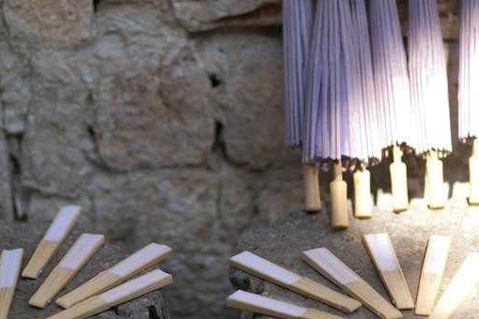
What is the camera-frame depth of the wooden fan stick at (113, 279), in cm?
178.8
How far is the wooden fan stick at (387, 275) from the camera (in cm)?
173.7
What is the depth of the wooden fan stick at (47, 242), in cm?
191.7
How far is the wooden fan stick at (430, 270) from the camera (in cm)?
171.2
